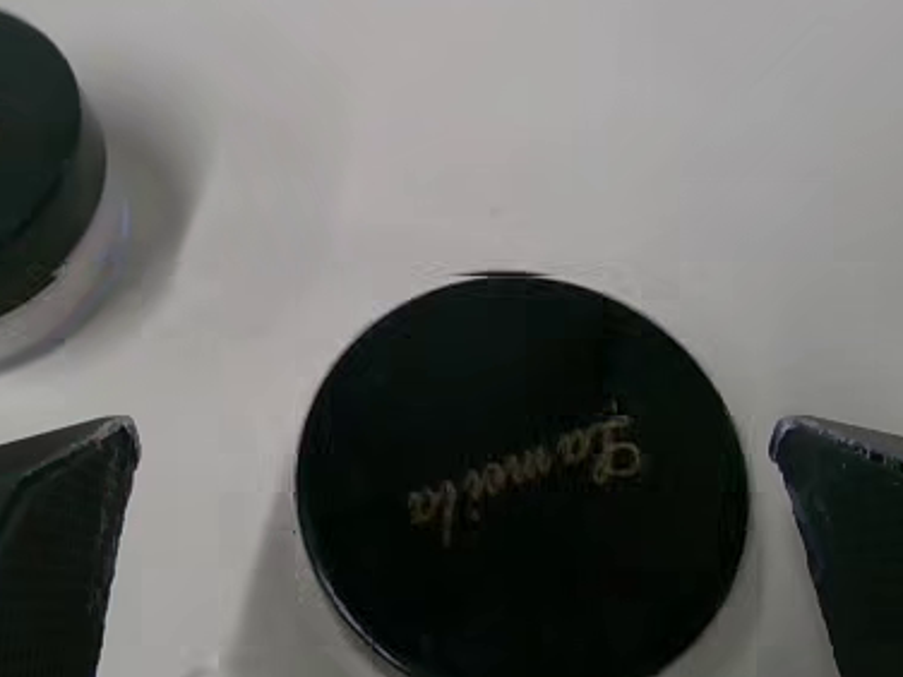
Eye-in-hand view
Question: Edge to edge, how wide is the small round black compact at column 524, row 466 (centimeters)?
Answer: 5.0 cm.

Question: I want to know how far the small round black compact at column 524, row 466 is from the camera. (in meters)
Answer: 0.105 m.

